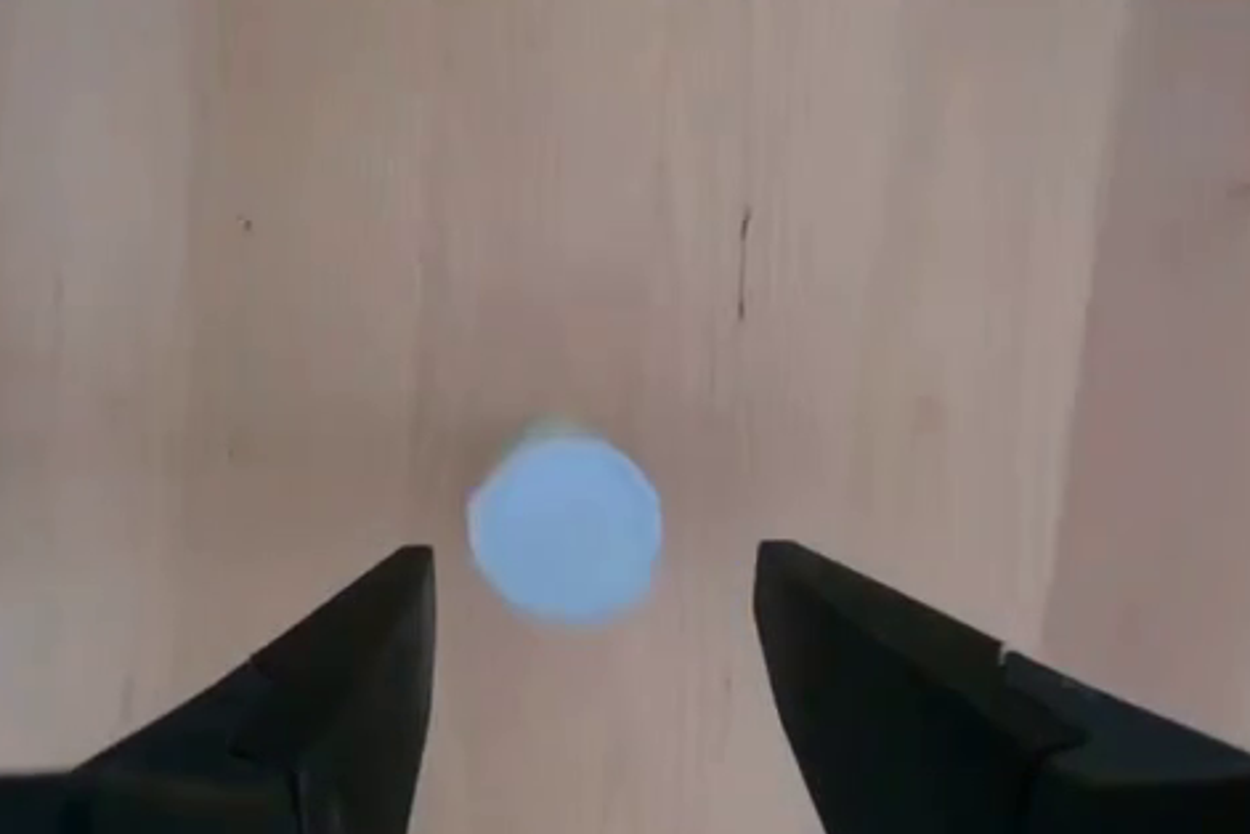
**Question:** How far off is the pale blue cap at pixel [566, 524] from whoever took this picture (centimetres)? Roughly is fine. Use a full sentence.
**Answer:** The camera is separated from the pale blue cap at pixel [566, 524] by 12 cm.

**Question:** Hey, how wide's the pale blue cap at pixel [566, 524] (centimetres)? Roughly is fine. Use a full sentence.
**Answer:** The pale blue cap at pixel [566, 524] has a width of 3 cm.

